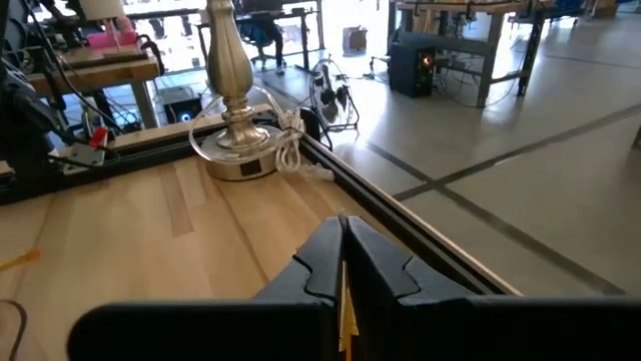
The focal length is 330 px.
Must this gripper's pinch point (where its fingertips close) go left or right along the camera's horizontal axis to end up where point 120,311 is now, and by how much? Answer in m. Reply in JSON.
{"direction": "left", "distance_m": 0.031}

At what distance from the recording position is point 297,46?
4646 millimetres

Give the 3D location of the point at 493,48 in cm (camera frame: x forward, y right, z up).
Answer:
(276.9, 150.2, 110.8)

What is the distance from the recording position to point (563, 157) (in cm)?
209.7

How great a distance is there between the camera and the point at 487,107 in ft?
9.628

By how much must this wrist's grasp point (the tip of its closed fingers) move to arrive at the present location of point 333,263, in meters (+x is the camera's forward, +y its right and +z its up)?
(-0.037, -0.007, 0.000)

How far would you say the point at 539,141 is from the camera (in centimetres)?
231.2

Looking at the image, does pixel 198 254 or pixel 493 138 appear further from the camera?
pixel 493 138

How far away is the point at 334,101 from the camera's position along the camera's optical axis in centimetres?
245.5

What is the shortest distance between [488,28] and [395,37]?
0.885 m

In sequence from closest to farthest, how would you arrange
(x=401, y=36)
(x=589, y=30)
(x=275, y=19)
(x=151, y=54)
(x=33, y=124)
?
1. (x=33, y=124)
2. (x=151, y=54)
3. (x=401, y=36)
4. (x=275, y=19)
5. (x=589, y=30)

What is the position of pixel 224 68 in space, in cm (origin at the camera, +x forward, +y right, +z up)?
(42.3, -12.2, 14.2)

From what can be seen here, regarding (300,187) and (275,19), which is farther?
(275,19)

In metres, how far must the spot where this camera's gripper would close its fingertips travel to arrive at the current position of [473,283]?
0.198

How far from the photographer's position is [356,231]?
9.2cm

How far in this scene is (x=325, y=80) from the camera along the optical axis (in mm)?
2522

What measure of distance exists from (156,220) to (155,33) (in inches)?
177.80

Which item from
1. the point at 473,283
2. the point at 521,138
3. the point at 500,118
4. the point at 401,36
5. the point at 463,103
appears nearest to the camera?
the point at 473,283

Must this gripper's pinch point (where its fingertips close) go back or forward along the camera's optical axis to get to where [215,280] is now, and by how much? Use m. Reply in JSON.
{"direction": "forward", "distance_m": 0.192}

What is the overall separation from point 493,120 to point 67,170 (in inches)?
114.31

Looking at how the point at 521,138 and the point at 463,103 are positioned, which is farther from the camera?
the point at 463,103

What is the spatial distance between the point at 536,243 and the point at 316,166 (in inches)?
57.80

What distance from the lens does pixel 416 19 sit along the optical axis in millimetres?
3360

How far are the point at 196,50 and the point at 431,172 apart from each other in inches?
143.05

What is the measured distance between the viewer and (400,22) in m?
3.705

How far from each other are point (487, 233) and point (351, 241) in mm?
1683

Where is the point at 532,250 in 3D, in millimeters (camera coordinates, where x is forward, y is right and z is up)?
(1438, 955, -323)
